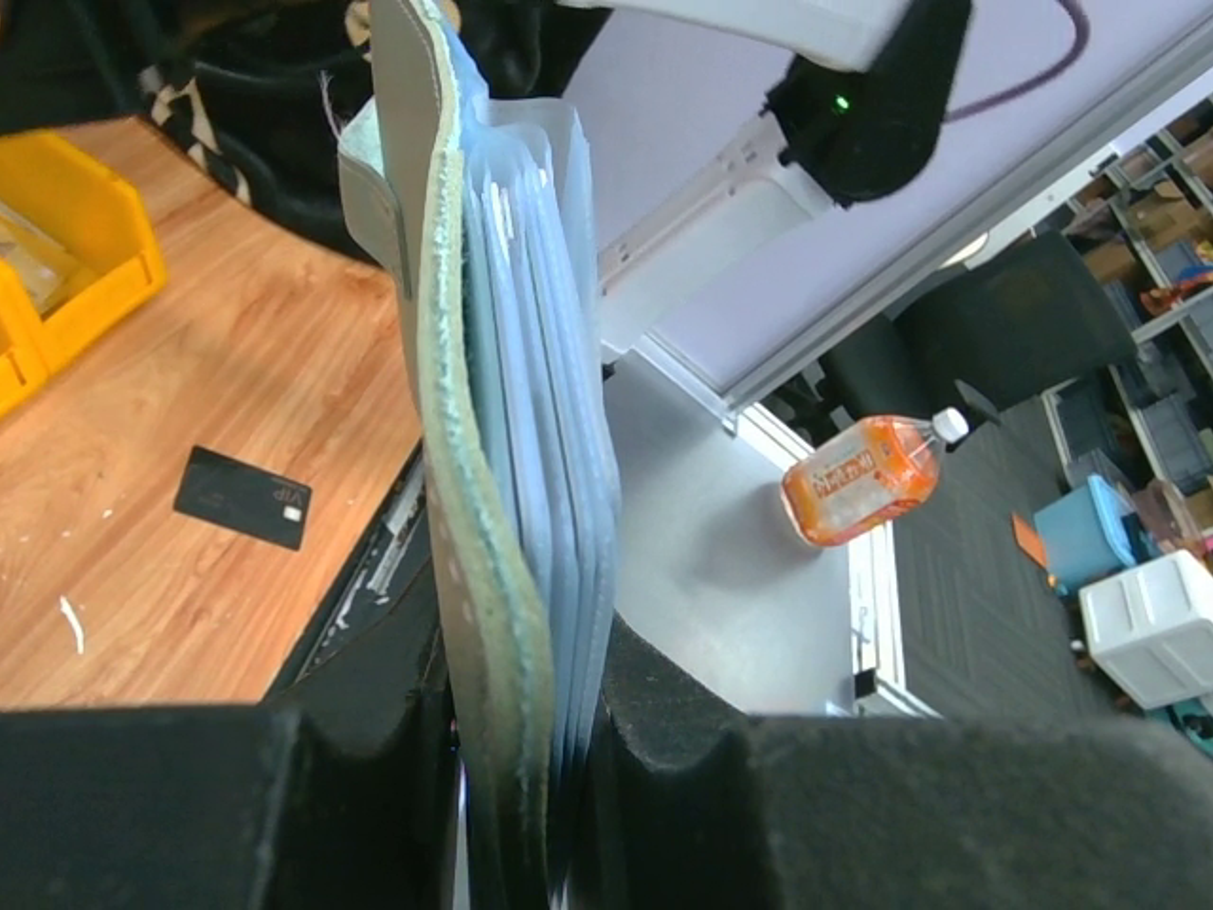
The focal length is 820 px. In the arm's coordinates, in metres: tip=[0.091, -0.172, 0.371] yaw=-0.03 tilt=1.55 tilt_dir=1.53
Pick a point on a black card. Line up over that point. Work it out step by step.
Black card: at (237, 497)
Spot straight below the gripper: (105, 892)
Error right in the image ≈ 0.007 m
Error up in the image ≈ 0.237 m
Image right, in the arm's axes = (cos(yaw), sin(yaw)) = (cos(-0.03), sin(-0.03)) = (1.000, -0.030)
Image up, in the arm's axes = (-sin(yaw), cos(yaw)) = (0.030, 1.000)
Move = error right × image right + error up × image up = 0.007 × (1.000, -0.030) + 0.237 × (0.030, 1.000) = (0.014, 0.237) m
New position = tip + move = (0.091, -0.172) + (0.014, 0.237) = (0.105, 0.065) m
Distance to move = √(0.014² + 0.237²) = 0.237 m
Lined up before the move (within 0.02 m)? 0.237 ≥ 0.02, so no
